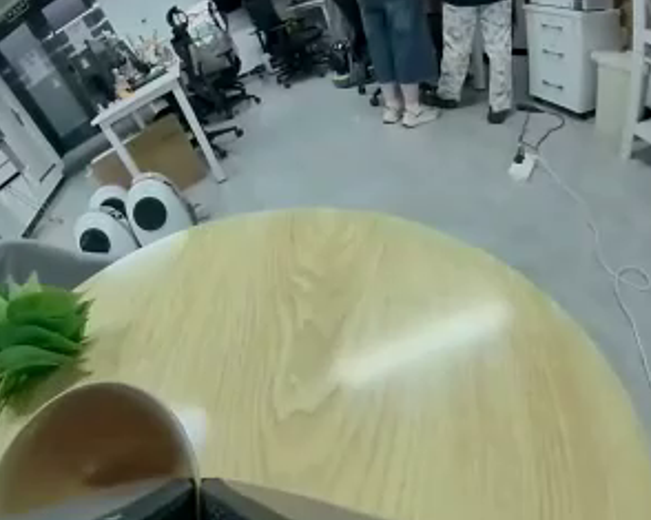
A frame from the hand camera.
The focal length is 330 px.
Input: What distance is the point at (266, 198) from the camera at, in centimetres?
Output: Along the camera's viewing axis, the point at (266, 198) is 198.2 cm out.
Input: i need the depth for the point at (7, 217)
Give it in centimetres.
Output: The z-distance from the camera to the point at (7, 217) is 265.0 cm.
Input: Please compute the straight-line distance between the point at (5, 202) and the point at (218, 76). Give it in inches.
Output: From the point at (5, 202) to the point at (218, 76) it is 111.5 in.
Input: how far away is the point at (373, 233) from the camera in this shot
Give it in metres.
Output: The point at (373, 233) sits 0.301 m from the camera.
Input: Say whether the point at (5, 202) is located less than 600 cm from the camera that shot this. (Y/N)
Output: Y
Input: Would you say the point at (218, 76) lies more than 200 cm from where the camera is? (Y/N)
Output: Y
